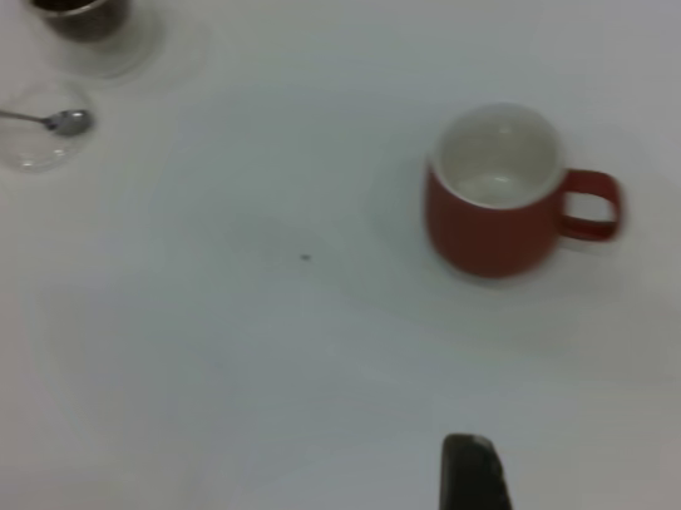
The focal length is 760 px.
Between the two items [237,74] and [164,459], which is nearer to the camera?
[164,459]

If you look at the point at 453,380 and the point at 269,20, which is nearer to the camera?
the point at 453,380

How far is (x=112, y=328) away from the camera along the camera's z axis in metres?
0.480

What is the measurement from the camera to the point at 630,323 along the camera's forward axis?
44.1 cm

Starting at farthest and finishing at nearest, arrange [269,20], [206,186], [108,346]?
1. [269,20]
2. [206,186]
3. [108,346]

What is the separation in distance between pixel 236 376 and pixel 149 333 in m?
0.065

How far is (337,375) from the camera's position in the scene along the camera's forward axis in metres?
0.447

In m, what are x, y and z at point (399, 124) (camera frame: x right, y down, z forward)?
(0.040, -0.089, 0.526)

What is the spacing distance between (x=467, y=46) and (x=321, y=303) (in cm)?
22.0

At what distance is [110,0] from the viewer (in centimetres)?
55.3

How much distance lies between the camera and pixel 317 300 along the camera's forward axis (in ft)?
1.546

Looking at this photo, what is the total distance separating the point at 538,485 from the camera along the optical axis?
40.5 cm

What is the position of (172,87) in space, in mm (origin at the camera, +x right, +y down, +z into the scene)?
(-124, -124, 568)

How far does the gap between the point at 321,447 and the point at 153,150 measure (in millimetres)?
248

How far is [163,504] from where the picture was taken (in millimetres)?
424

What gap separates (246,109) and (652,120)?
0.274 meters

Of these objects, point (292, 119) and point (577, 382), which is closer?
point (577, 382)

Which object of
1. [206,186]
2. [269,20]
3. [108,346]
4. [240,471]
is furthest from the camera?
[269,20]

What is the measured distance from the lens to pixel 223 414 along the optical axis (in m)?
0.444

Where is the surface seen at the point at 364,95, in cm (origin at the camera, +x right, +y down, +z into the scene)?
(1.7, -11.2, 54.1)

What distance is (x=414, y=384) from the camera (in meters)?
0.439

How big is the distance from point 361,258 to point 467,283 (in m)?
0.067

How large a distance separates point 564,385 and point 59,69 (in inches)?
17.18
